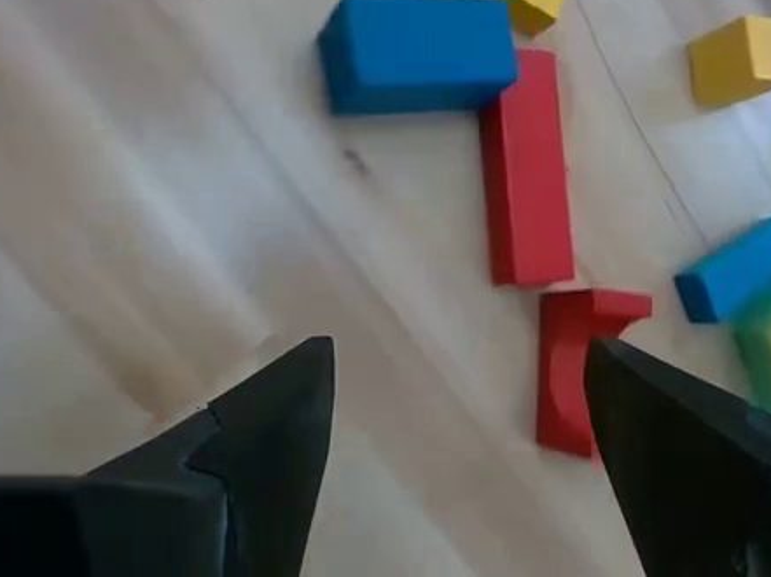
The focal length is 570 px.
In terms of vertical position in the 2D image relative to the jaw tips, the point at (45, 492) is further down.
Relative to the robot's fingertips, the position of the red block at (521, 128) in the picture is higher.
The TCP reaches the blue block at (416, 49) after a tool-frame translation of 0in left, 2in up and 4in forward.
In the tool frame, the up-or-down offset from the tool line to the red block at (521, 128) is 1in up.
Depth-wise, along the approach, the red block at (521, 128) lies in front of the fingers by 5in.
